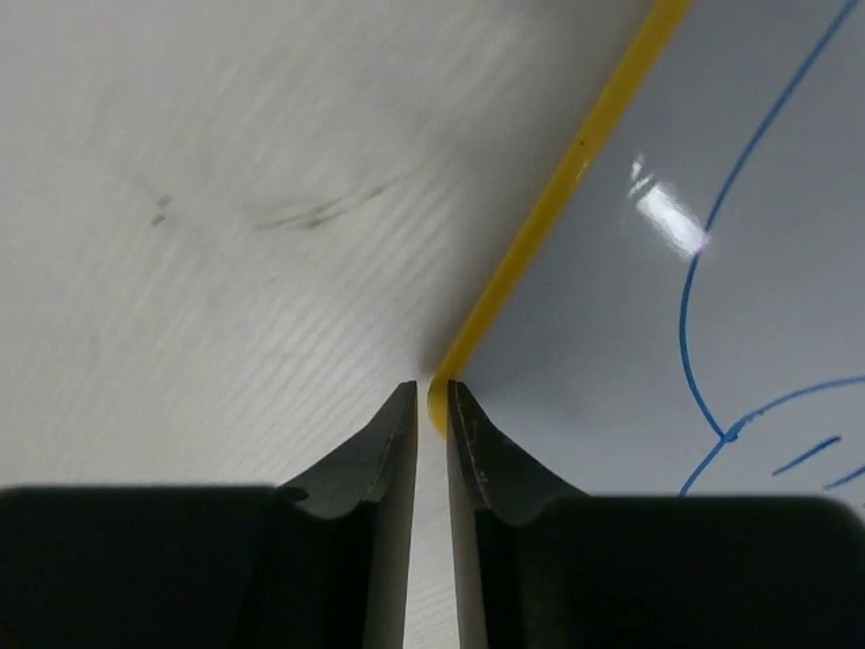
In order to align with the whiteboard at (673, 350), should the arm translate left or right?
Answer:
Right, I think.
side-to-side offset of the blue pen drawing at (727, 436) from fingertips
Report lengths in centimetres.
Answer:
8.2 cm to the right, approximately.
